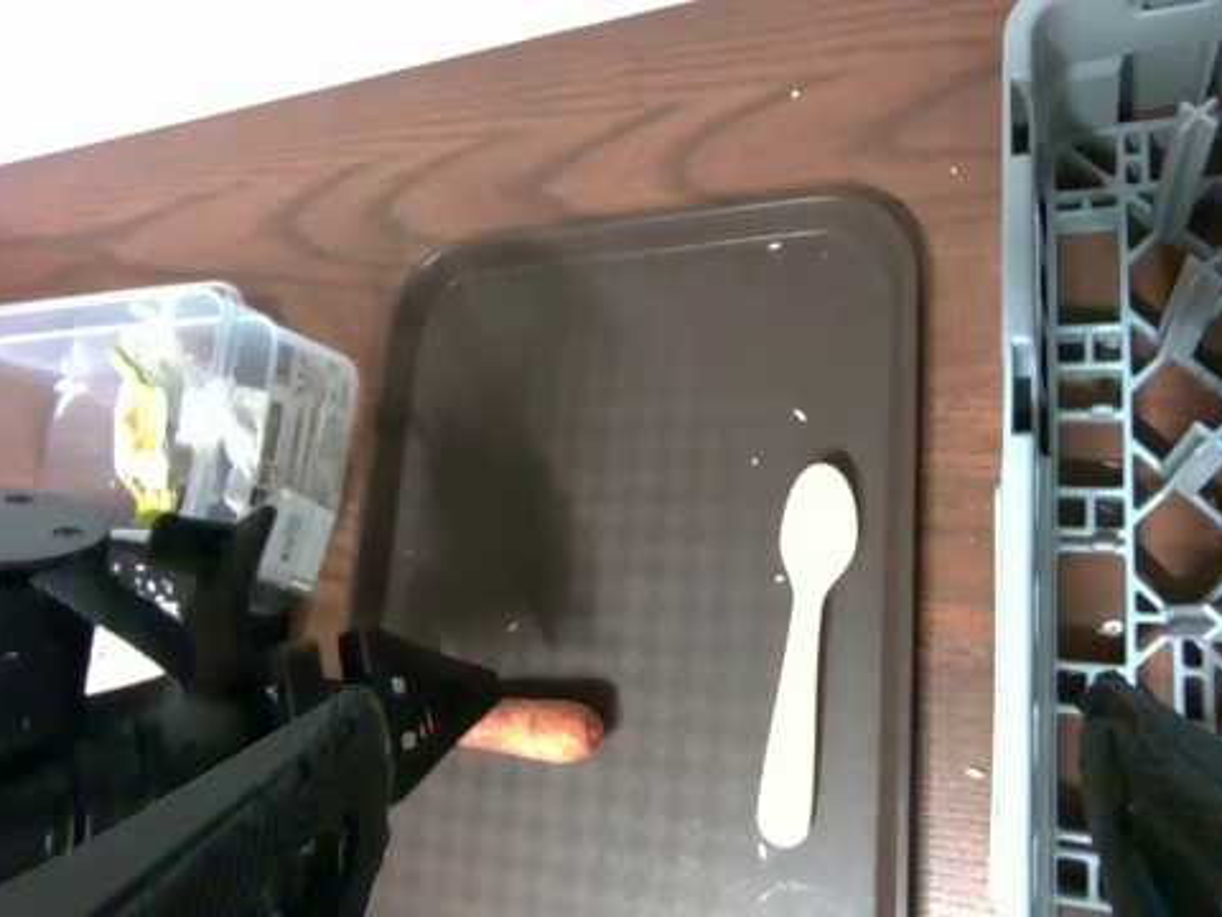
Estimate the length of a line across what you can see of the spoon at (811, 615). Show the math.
Actual size ≈ 16.0 cm
Opposite edges: (792, 845), (824, 464)
Apparent size = √((824 - 792)² + (845 - 464)²) = 382 px
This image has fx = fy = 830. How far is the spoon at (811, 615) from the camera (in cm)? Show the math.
Depth = focal length × actual size / apparent size = 830 × 16.0 / 382 = 34.8 cm
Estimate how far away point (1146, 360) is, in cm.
32.7
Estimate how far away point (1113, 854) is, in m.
0.091
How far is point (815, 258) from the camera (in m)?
0.398
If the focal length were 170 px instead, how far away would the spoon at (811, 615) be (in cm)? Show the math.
Depth = focal length × actual size / apparent size = 170 × 16.0 / 382 = 7.1 cm
